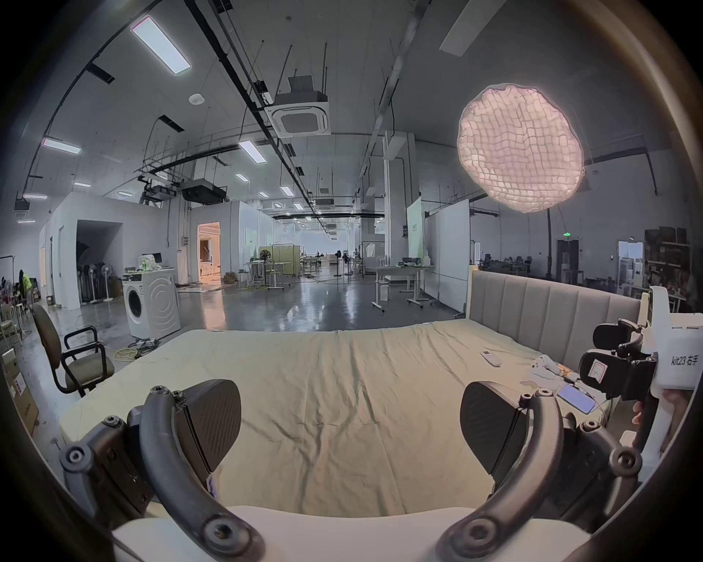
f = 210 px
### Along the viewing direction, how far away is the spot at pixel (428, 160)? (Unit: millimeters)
Roughly 6598 millimeters.

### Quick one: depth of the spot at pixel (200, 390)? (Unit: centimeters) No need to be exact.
7 centimeters or so.

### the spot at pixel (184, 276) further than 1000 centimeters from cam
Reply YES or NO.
NO

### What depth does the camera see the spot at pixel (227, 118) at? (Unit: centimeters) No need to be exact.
About 383 centimeters.

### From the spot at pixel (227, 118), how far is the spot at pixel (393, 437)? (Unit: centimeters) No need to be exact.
Just about 687 centimeters.

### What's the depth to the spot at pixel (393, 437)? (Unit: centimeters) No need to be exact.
Approximately 44 centimeters.

